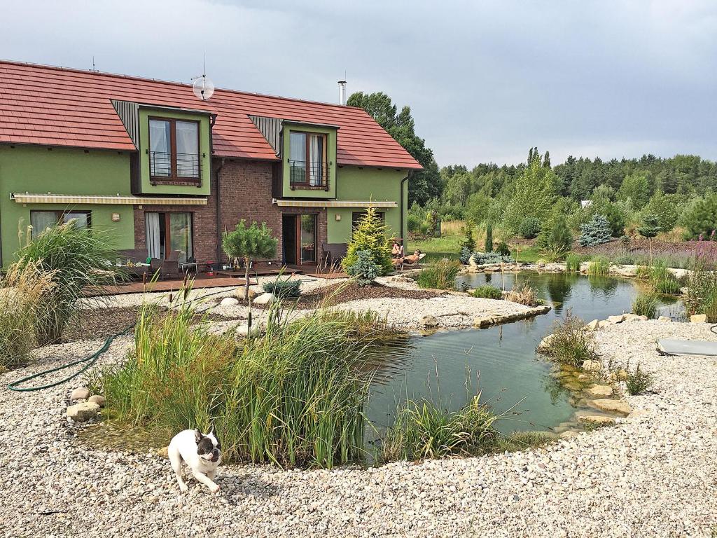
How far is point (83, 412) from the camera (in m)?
5.293
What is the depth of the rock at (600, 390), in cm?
690.2
